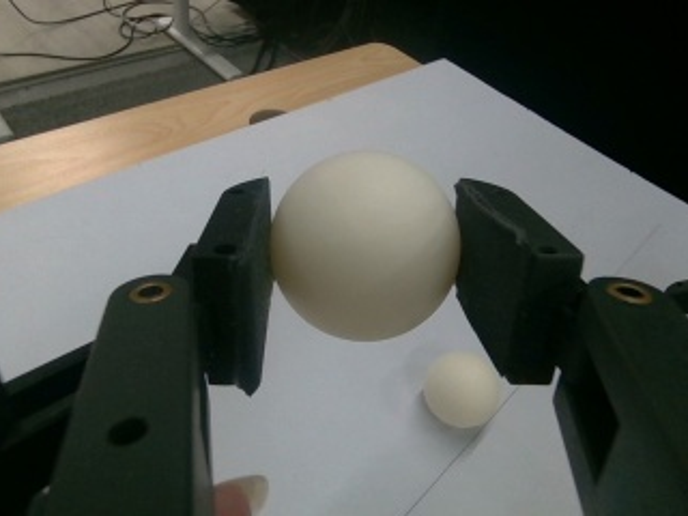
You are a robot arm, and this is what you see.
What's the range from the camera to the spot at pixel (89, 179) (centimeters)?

Somewhere near 36.6 centimeters.

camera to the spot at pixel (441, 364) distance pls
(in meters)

0.250 meters or so.

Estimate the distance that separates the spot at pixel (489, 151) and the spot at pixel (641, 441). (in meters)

I get 0.434 meters.

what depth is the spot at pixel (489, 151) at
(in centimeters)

46.0 centimeters, roughly.

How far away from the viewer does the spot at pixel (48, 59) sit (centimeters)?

164.7 centimeters from the camera.

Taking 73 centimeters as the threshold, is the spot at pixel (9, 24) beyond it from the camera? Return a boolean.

True

